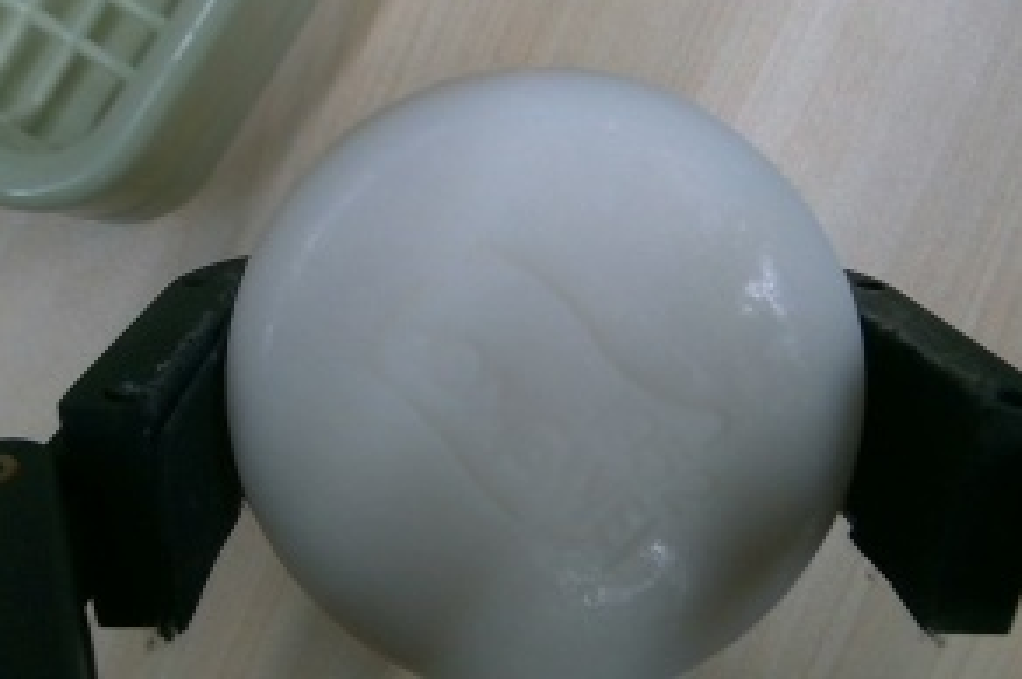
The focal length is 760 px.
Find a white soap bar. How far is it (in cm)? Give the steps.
Pixel: (544, 348)
Edge pixels: (229, 374), (862, 374)
Apparent size = 862 - 229 = 633 px
Actual size ≈ 6.3 cm
Depth = focal length × actual size / apparent size = 760 × 6.3 / 633 = 7.6 cm
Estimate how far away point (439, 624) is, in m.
0.073
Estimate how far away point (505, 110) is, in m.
0.073
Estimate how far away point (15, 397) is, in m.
0.144
